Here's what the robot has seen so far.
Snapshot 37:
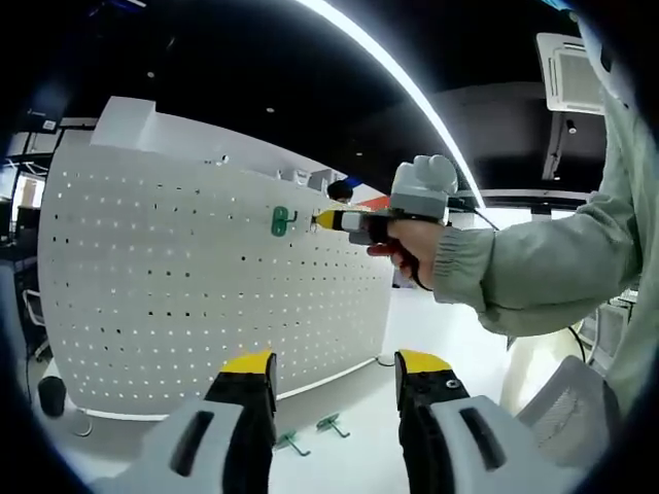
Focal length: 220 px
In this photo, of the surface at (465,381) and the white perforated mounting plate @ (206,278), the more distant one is the surface at (465,381).
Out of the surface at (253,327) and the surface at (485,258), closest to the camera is the surface at (485,258).
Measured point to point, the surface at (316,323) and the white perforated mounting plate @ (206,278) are 21 cm apart.
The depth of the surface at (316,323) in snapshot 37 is 38 cm.
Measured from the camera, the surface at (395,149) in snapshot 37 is 312 cm away.
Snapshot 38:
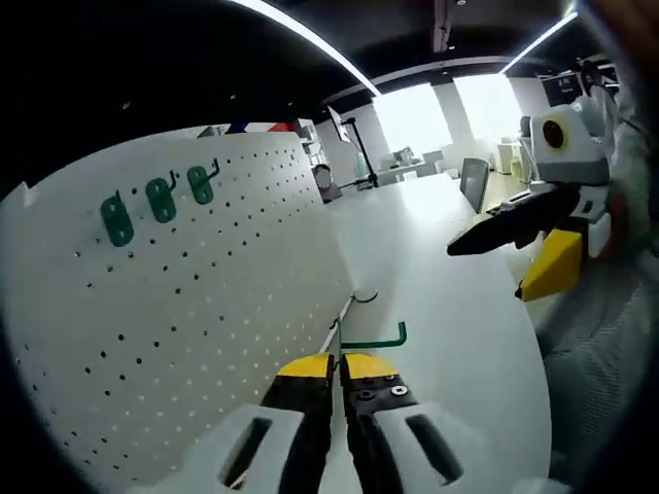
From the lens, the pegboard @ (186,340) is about 16 cm away.
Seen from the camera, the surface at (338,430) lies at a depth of 21 cm.
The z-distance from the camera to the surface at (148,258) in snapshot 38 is 14 cm.
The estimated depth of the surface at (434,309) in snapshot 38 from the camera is 35 cm.
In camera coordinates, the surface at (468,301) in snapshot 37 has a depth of 18 cm.
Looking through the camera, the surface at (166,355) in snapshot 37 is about 20 cm away.
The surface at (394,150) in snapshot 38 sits 482 cm from the camera.
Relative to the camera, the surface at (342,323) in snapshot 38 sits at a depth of 42 cm.
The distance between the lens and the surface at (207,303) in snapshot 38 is 19 cm.
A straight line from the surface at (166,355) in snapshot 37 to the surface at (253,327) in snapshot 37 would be 14 cm long.
